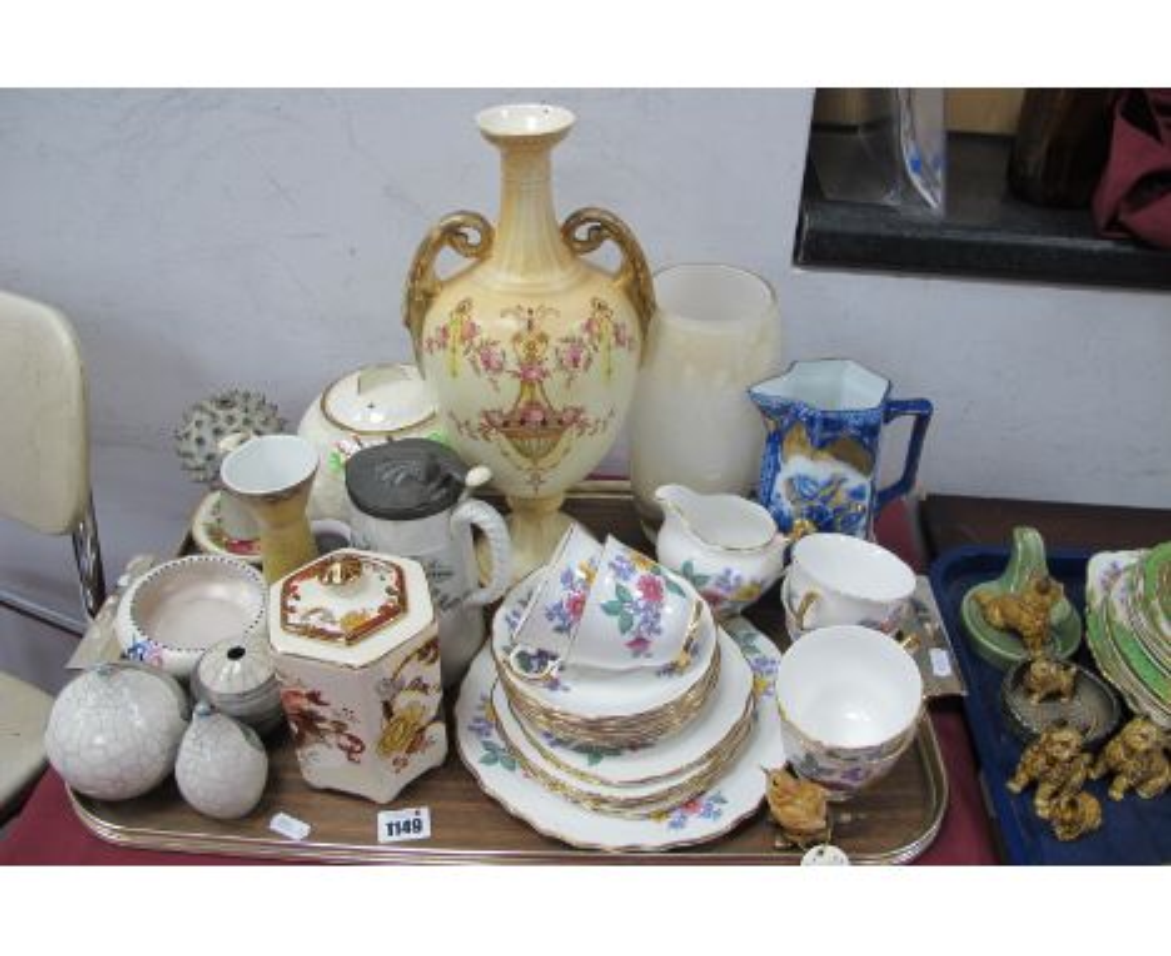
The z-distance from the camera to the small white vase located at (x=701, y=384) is 127.8 cm.
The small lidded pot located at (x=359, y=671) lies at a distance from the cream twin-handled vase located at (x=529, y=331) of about 27.9 cm.
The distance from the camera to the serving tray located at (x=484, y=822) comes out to 113.4 cm.
